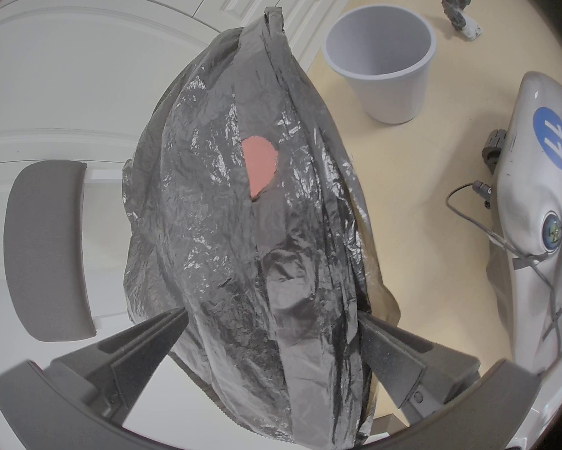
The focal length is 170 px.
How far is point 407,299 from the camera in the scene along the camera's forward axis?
39.8 centimetres

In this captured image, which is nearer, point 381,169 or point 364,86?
point 364,86

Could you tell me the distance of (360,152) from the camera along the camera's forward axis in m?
0.462

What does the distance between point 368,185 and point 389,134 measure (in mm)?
155

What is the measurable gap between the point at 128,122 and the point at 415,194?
72.8cm

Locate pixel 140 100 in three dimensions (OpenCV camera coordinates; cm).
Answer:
(-31.7, -29.3, 26.9)

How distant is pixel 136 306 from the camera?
0.699 feet

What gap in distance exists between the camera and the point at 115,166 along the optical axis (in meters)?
0.309

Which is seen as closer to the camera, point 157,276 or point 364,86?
point 157,276

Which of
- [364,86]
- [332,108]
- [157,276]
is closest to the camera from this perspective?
[157,276]

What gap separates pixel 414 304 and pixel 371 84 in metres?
0.525

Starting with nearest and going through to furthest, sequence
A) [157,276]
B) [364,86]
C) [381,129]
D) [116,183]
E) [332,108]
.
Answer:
[157,276]
[364,86]
[116,183]
[381,129]
[332,108]

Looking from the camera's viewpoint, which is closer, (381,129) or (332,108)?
(381,129)

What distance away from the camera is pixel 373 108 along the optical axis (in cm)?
35.2

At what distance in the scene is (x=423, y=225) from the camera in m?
0.375

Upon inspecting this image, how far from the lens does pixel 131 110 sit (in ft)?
0.879

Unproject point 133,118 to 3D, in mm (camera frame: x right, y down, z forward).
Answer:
(-341, -256, 281)

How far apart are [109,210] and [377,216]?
75.1 cm

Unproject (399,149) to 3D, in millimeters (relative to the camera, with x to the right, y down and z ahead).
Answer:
(321, -201, 396)

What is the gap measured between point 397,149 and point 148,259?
62.0cm

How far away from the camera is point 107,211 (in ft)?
1.135

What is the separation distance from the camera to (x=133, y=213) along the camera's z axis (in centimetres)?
27.2

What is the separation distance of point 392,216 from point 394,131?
23.5cm
